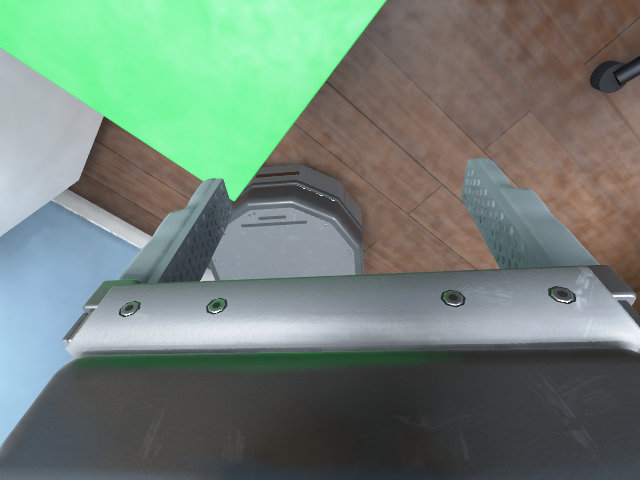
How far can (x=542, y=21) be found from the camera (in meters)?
0.879

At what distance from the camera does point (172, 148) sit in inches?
15.07

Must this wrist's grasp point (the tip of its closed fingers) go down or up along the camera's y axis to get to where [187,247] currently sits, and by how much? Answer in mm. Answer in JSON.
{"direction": "down", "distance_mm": 28}

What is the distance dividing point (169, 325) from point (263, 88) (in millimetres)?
316

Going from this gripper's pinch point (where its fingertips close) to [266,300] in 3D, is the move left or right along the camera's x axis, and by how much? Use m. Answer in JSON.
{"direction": "left", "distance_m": 0.022}

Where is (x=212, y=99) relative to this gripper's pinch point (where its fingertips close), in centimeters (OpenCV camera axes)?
(-12.0, -11.9, 18.6)

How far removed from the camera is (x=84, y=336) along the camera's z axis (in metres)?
0.073

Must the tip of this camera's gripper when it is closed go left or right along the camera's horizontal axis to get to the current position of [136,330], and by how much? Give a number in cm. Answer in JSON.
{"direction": "left", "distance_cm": 4.9}

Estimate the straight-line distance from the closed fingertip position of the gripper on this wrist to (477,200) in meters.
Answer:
0.059

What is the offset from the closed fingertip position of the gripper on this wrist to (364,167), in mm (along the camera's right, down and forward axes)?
(140, -220, 989)

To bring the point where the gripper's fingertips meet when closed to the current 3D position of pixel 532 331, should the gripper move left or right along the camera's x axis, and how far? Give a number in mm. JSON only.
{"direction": "right", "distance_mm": 28}

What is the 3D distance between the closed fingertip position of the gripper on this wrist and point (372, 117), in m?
0.969

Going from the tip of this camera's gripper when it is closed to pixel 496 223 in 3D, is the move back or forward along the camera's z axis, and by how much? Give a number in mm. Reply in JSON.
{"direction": "back", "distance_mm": 42}

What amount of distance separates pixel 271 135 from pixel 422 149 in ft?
2.781

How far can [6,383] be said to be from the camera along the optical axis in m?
0.850

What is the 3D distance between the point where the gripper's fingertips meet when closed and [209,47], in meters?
0.249

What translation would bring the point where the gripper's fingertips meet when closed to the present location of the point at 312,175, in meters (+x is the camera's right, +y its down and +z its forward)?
(-0.034, -0.182, 0.932)

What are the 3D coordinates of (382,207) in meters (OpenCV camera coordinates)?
(0.227, -0.118, 1.239)

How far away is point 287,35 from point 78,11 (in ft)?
0.626

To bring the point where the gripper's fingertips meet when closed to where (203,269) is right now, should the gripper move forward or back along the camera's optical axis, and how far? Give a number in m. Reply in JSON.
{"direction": "back", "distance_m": 0.025}
